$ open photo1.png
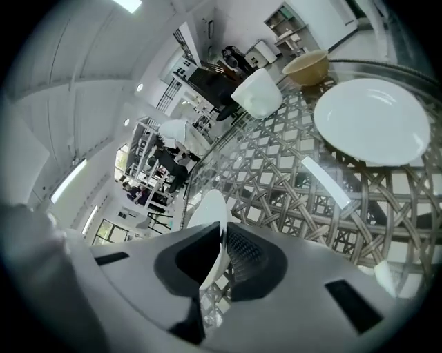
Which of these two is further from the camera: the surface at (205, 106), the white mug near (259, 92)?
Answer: surface at (205, 106)
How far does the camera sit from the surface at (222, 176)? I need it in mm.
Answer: 268
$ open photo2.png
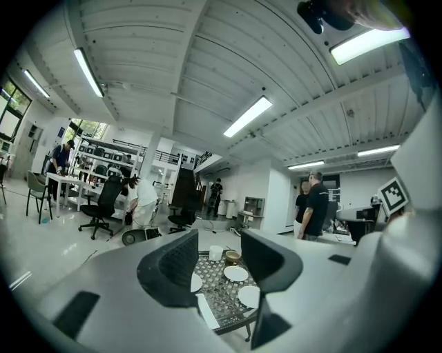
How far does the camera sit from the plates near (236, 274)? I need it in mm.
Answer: 532
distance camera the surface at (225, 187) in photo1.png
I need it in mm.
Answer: 238
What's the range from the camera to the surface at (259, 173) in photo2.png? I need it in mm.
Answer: 3769
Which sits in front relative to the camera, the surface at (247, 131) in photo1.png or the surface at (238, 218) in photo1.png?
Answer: surface at (238, 218) in photo1.png
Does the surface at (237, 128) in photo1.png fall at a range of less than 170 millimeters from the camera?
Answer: no
